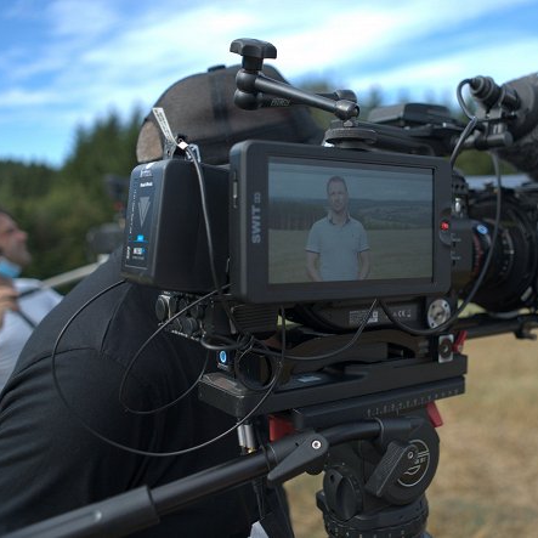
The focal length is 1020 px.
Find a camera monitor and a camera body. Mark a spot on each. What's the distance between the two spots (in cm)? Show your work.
Camera monitor: pixel (337, 224), depth ≈ 86.3 cm
Camera body: pixel (344, 250), depth ≈ 87.0 cm
Gap in the image plane ≈ 2.3 cm
Depth gap = 87.0 - 86.3 = 0.7 cm
Straight-line distance = sqrt(gap in the image plane^2 + depth gap^2) = sqrt(2.3^2 + 0.7^2) = 2.4 cm
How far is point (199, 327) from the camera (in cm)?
86.9
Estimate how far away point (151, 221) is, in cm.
82.8
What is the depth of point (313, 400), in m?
0.91
